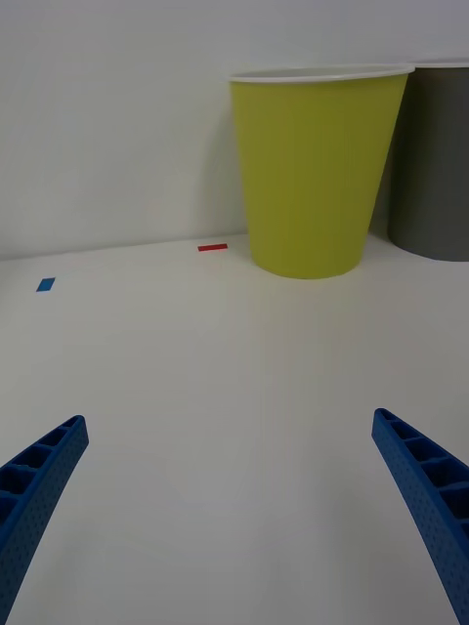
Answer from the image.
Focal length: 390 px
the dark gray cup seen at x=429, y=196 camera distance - 49 cm
